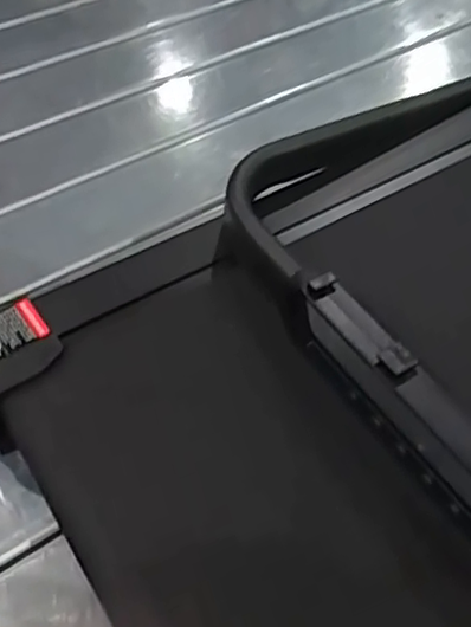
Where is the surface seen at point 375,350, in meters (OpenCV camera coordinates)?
(0.083, 0.022, 0.434)

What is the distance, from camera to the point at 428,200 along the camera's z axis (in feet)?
2.05

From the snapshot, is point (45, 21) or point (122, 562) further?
point (45, 21)

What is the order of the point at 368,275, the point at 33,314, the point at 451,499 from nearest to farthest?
the point at 451,499, the point at 33,314, the point at 368,275

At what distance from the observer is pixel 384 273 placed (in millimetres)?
627

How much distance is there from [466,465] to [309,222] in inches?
10.09

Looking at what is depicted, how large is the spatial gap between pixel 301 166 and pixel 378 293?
12.8 cm

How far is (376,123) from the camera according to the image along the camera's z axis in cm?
63.3

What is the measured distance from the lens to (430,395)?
0.41m

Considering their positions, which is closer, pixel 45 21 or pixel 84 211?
pixel 84 211

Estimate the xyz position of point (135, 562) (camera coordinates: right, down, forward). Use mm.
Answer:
(-54, 136, 415)

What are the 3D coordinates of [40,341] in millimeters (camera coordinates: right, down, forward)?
(-129, 18, 504)

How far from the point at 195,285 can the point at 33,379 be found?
0.442ft

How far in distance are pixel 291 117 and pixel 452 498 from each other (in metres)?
0.52

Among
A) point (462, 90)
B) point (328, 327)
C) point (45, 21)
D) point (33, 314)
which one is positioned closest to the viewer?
point (328, 327)

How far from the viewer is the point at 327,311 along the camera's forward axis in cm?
46.0

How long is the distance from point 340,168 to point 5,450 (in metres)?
0.35

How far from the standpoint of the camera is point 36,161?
0.76 m

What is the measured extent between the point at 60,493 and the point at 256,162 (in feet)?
0.94

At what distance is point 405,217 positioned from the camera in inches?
24.40

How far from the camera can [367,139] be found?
24.82 inches

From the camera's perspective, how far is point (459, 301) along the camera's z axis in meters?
0.66

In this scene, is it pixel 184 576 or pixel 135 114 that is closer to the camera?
pixel 184 576
